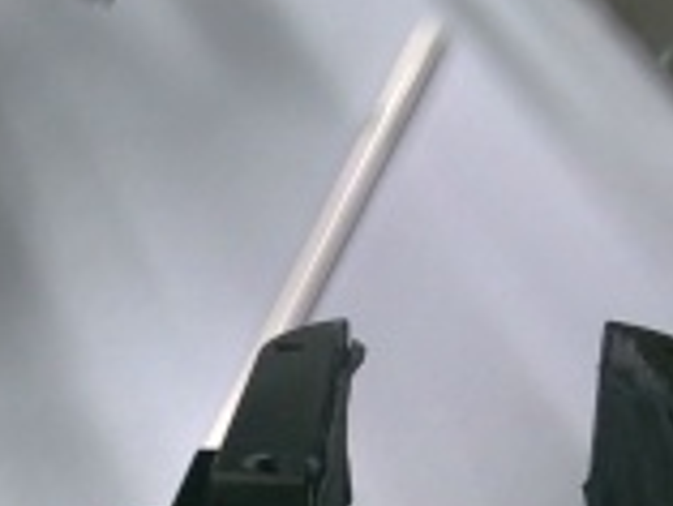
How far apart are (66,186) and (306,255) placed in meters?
0.065

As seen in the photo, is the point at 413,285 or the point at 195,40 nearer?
the point at 413,285

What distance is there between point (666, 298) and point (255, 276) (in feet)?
0.291

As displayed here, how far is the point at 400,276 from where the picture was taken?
203mm

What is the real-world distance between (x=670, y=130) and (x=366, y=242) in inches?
2.89

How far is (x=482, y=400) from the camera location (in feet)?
0.608

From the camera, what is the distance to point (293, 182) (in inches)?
8.70

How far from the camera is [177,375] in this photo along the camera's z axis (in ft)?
0.656

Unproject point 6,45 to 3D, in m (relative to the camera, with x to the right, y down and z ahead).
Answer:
(-0.089, -0.056, 0.260)

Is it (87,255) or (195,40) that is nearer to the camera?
(87,255)

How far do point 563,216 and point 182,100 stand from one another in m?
0.100

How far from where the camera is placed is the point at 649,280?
0.630ft

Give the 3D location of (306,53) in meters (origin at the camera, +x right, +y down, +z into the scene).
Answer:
(-0.007, -0.050, 0.241)

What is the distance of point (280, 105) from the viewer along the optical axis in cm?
23.4

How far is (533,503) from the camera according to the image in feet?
0.566

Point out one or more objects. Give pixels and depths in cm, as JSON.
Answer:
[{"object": "stick", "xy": [340, 212], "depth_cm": 21.4}]

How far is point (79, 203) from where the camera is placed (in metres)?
0.229

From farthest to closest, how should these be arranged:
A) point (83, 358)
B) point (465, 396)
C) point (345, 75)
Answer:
point (345, 75) → point (83, 358) → point (465, 396)
